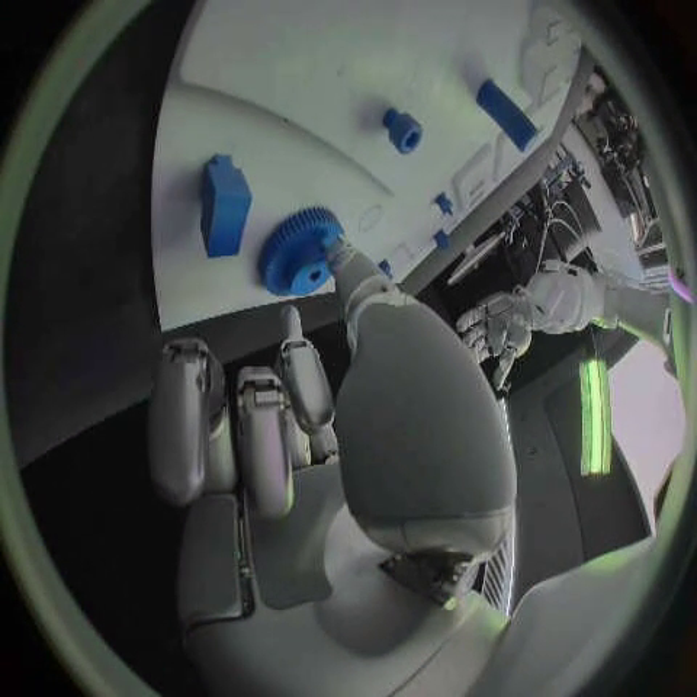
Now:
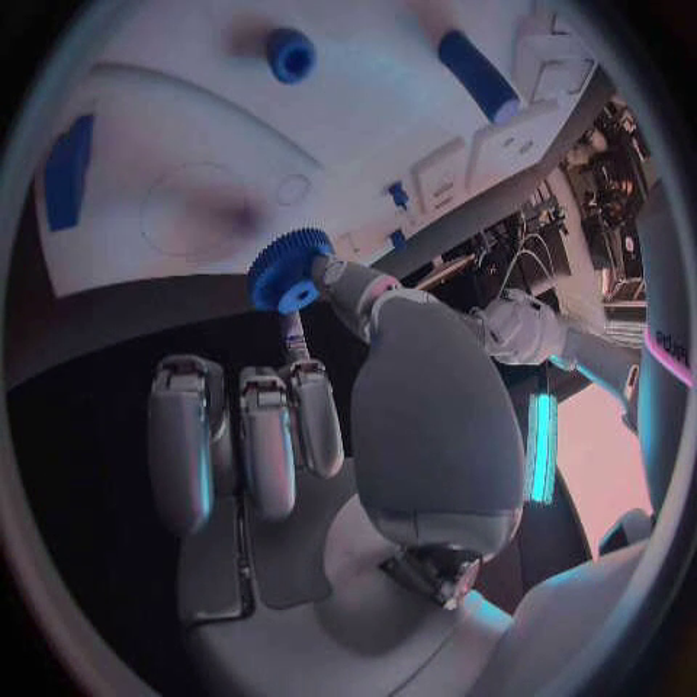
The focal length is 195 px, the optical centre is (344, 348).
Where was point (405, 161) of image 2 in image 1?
[448, 175]
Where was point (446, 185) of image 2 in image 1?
[478, 183]
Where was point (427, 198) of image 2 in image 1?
[464, 198]
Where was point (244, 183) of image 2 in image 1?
[340, 217]
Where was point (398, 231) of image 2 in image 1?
[441, 231]
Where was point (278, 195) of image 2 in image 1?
[360, 223]
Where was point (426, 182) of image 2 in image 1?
[463, 186]
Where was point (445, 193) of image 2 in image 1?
[477, 191]
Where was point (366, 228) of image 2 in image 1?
[417, 236]
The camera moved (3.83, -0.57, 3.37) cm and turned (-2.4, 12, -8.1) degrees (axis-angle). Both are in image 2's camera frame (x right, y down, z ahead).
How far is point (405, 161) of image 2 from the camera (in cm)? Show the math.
Match in image 1: (448, 175)
Lens distortion: too large to triangulate
Depth by eye ≈ 12.8 cm
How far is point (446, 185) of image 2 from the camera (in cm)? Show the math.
Match in image 1: (478, 183)
Lens distortion: too large to triangulate
Depth by eye ≈ 16.7 cm
